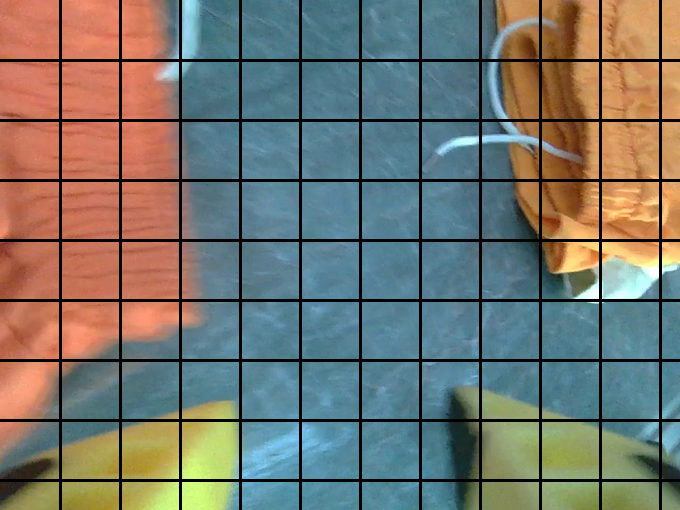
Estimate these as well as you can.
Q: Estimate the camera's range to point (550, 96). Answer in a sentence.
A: Point (550, 96) lies at roughly 30.9cm from the camera.
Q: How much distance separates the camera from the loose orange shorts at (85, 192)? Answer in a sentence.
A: The camera is separated from the loose orange shorts at (85, 192) by 15.4cm.
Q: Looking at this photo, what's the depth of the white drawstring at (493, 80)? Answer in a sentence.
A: From the lens, the white drawstring at (493, 80) is about 31.6cm away.
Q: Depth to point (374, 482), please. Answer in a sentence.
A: In this image, the depth of point (374, 482) is roughly 21.7cm.
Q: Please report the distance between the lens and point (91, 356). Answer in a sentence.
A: Point (91, 356) appears at a camera distance of 15.6cm.
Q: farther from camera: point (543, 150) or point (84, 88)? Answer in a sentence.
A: Between point (543, 150) and point (84, 88), the greater distance from the camera belongs to point (543, 150).
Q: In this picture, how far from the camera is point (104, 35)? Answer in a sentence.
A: Point (104, 35) sits 16.6cm from the camera.
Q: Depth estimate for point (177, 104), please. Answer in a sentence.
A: From the viewpoint of this photo, point (177, 104) is 18.7cm away.
